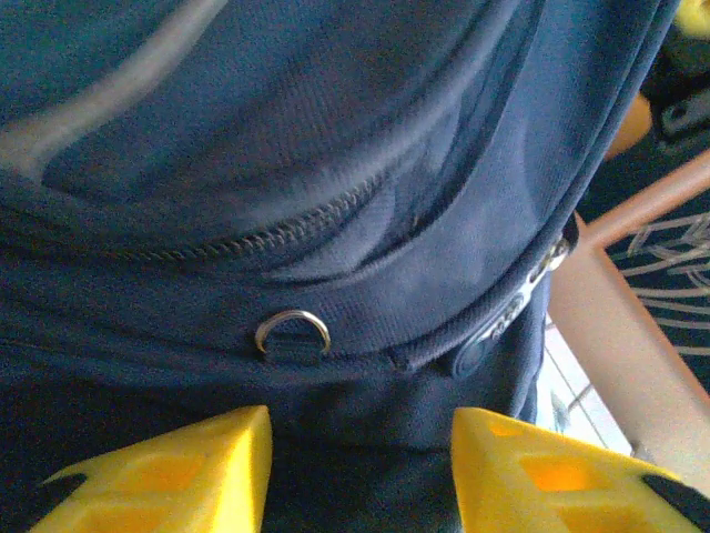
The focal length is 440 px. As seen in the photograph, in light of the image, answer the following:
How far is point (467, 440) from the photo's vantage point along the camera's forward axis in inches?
3.27

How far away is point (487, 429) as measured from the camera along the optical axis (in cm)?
7.9

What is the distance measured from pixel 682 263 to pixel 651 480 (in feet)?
2.33

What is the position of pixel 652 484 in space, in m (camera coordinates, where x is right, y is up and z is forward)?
(0.043, -0.031, 0.062)

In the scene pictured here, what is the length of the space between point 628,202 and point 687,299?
16.2cm

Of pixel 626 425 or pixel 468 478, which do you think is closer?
pixel 468 478

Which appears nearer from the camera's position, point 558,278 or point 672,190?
point 672,190

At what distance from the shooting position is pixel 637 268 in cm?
65.8

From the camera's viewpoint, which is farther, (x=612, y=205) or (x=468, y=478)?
(x=612, y=205)

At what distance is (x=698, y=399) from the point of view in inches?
24.14

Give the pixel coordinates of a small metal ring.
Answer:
(294, 329)

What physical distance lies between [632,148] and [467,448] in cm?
74.4

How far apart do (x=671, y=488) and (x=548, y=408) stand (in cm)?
47.2

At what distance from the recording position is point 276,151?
76mm

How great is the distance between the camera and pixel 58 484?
0.06 metres

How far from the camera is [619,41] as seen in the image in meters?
0.10

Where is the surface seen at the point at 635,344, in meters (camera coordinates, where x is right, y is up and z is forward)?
(0.427, -0.115, 0.657)

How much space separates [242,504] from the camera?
0.240ft
